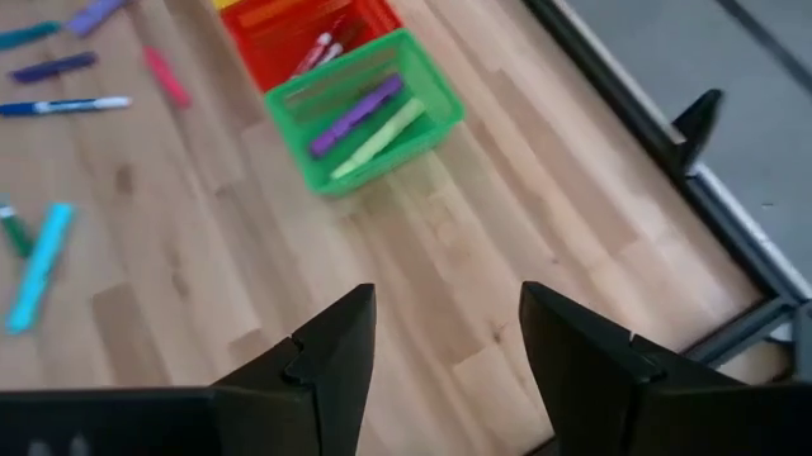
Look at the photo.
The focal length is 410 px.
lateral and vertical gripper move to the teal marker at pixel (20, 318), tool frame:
35.8 cm left / 14.6 cm down
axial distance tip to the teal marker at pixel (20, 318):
21.1 cm
